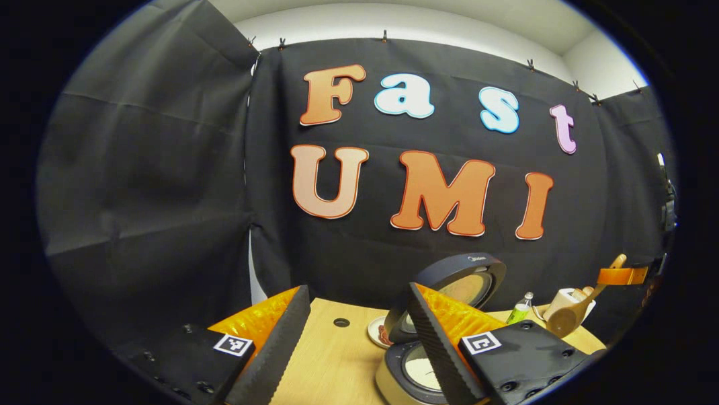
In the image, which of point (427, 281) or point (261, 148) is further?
point (261, 148)

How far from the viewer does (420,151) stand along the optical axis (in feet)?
2.400

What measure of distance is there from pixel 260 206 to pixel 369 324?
0.717m

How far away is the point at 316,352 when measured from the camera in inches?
18.29

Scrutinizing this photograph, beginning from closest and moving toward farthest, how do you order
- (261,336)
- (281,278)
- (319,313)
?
(261,336)
(319,313)
(281,278)

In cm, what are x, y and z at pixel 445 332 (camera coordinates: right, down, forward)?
(4.3, 7.2, 8.1)

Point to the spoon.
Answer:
[569,318]

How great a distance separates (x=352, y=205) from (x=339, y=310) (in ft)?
1.557

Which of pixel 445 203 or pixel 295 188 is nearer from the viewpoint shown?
pixel 445 203

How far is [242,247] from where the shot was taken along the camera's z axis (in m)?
0.863

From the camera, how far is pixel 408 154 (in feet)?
2.422

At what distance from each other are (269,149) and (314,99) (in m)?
0.323

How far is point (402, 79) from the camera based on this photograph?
0.735 meters

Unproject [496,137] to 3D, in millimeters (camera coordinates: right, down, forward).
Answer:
(542, -284, 683)

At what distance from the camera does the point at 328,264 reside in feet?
2.876

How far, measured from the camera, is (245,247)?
0.885 meters

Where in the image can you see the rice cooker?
(408,383)

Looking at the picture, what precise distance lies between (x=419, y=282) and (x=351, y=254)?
573mm

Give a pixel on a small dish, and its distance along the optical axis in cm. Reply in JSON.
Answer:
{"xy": [375, 332], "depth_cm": 58.9}

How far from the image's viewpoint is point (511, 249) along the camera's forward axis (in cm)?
70.4
